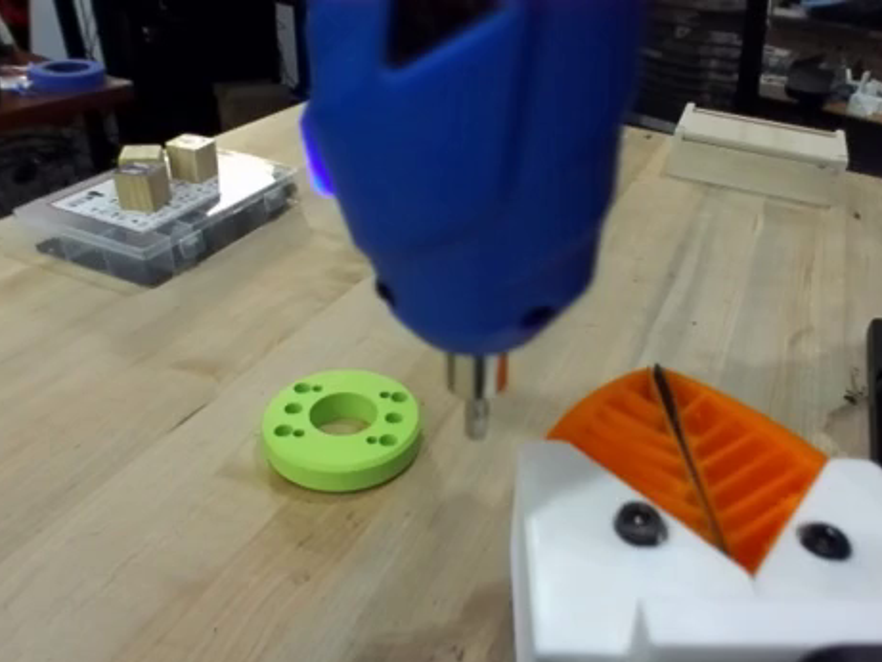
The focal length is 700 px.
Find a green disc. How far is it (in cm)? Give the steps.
Location: (333, 458)
Endpoints: (263, 430), (419, 430)
Apparent size = 419 − 263 = 156 px
Physical size ≈ 8.3 cm
Depth = focal length × physical size / apparent size = 700 × 8.3 / 156 = 37.2 cm
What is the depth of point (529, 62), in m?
0.075
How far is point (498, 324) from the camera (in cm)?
9.8
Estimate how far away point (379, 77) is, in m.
0.080
